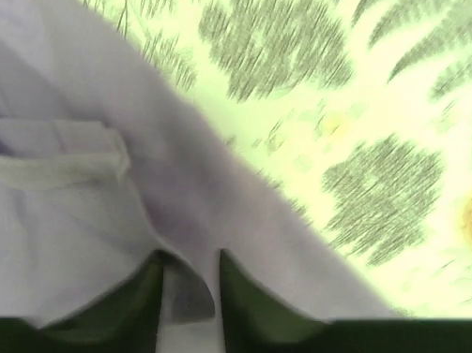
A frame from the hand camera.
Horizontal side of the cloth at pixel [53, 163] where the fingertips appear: right
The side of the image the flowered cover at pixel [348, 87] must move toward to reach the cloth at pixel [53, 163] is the left.
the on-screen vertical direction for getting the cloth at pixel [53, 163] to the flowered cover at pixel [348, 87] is up
